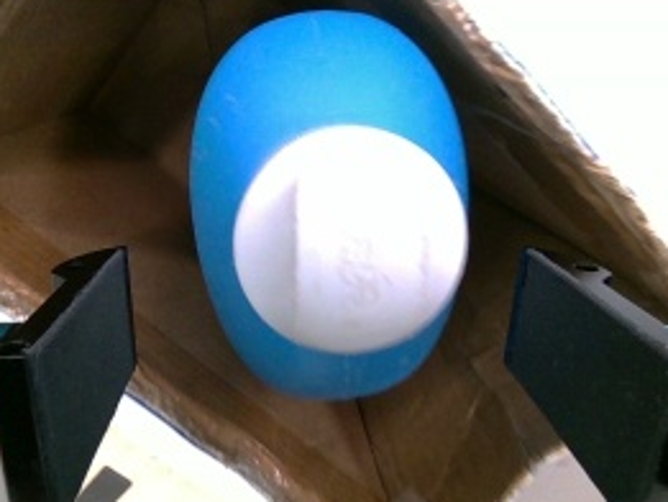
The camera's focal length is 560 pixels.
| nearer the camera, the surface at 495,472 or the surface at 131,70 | The surface at 495,472 |
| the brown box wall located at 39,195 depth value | 0.140 metres |
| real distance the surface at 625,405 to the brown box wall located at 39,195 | 0.137 metres |
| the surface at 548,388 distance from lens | 0.096 metres |
